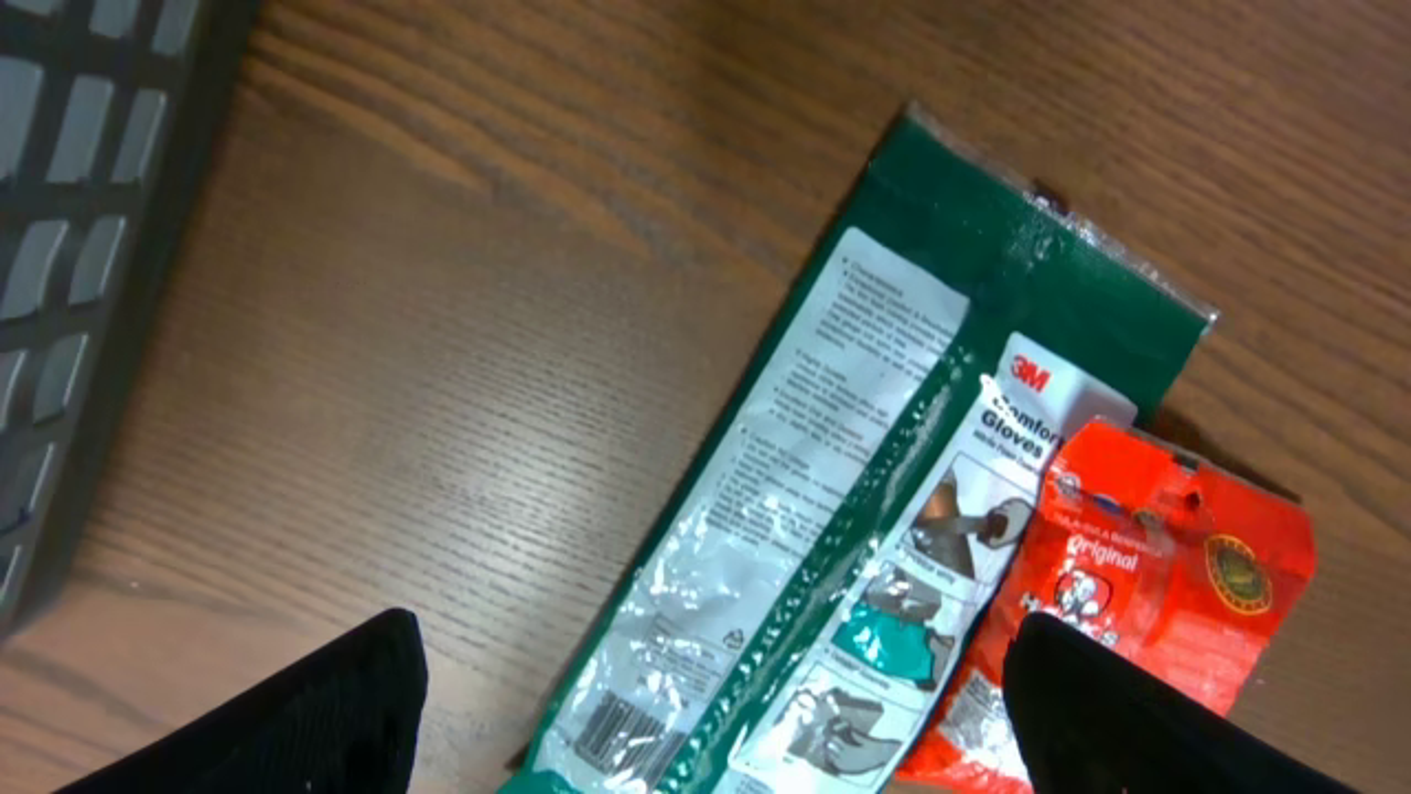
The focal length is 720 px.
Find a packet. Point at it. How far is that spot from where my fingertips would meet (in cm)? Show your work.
Where the fingertips would meet: at (703, 651), depth ≈ 9.5 cm
Packet: at (973, 329), depth ≈ 25.1 cm
Ahead = object depth − fingertip depth = 25.1 − 9.5 = 15.6 cm
Right of the fingertips ≈ 9.3 cm
Down from the fingertips ≈ -5.8 cm
Straight-line distance = √(ahead² + right² + down²) = √(15.6² + 9.3² + (-5.8)²) = 19.1 cm
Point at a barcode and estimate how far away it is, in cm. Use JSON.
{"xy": [625, 746], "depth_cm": 27.9}
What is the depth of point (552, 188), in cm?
24.6
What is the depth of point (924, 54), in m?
0.240
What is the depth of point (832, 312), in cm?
24.8
